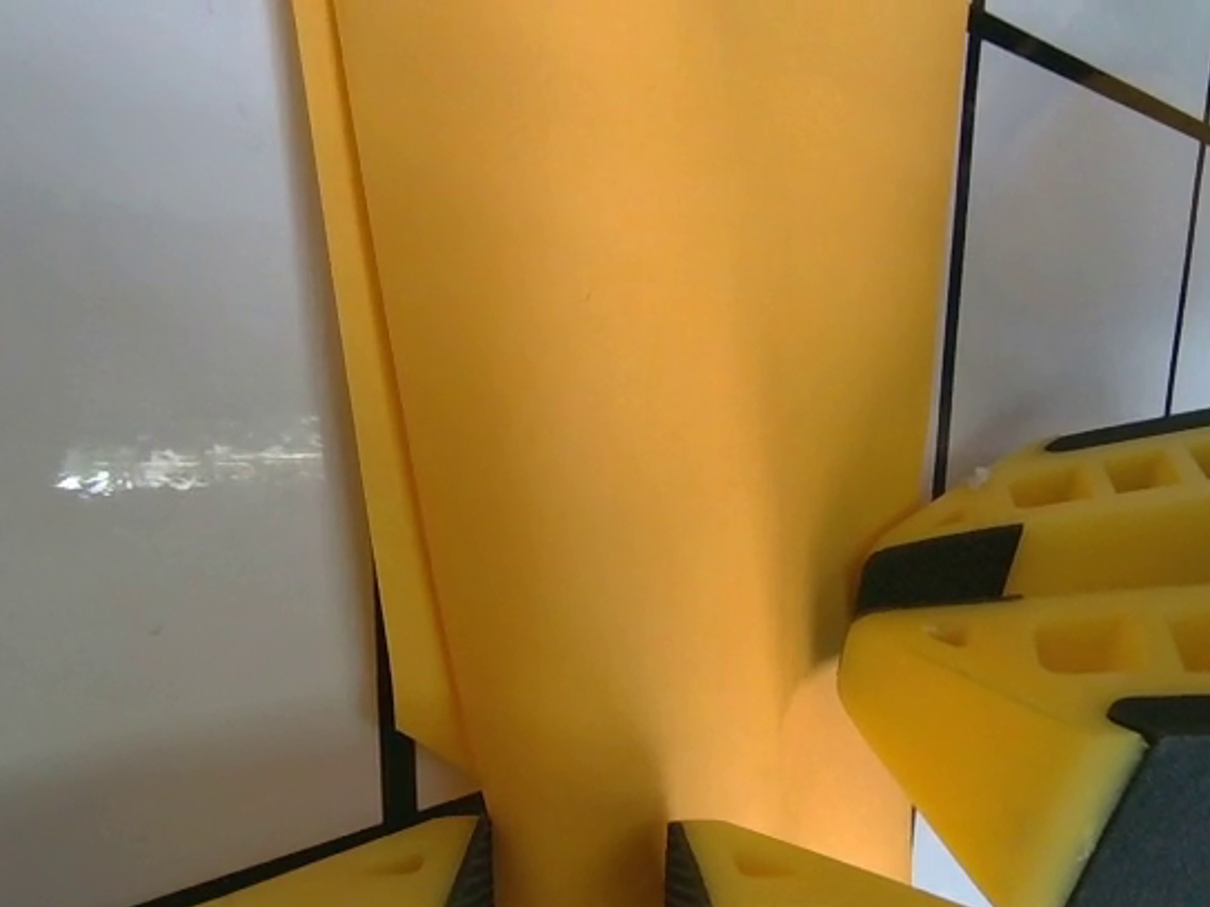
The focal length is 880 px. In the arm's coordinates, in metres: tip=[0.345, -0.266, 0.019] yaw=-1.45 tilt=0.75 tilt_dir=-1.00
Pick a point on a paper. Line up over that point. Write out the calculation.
Paper: at (641, 403)
Spot straight below the gripper: (561, 845)
Error right in the image ~ 0.010 m
Error up in the image ~ 0.048 m
Image right, in the arm's axes = (cos(yaw), sin(yaw)) = (cos(-1.45), sin(-1.45)) = (0.121, -0.993)
Image up, in the arm's axes = (-sin(yaw), cos(yaw)) = (0.993, 0.121)
Move = error right * image right + error up * image up = 0.010 * (0.121, -0.993) + 0.048 * (0.993, 0.121) = (0.049, -0.004) m
New position = tip + move = (0.345, -0.266) + (0.049, -0.004) = (0.394, -0.270) m
Distance to move = sqrt(0.049**2 + (-0.004)**2) = 0.049 m
Already lined up (within 0.02 m)? 0.049 >= 0.02, so no
